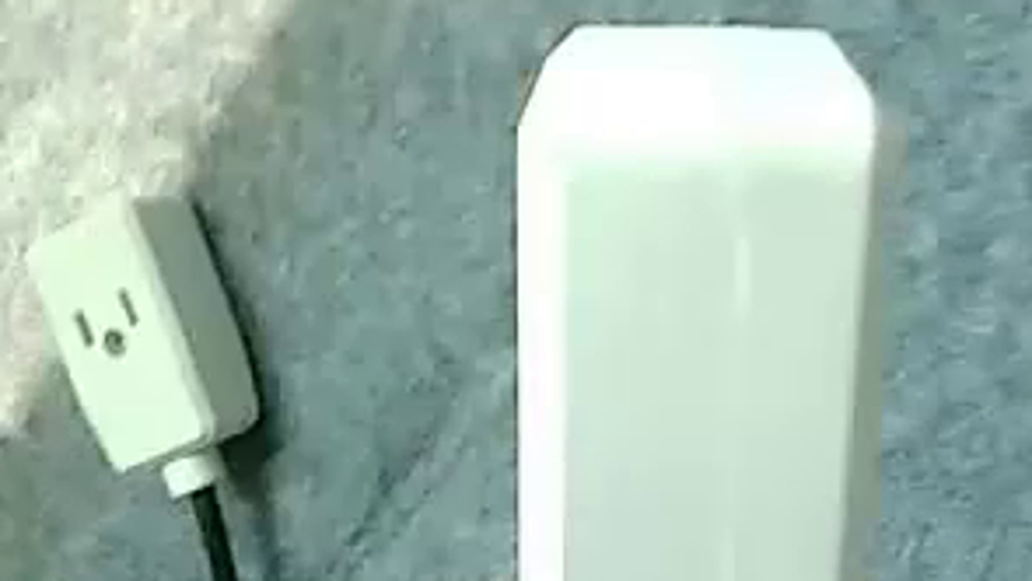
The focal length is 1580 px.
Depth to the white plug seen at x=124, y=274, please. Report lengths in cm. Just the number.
30.2

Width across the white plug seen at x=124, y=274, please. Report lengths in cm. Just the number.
3.3

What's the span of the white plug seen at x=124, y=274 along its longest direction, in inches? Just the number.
2.2

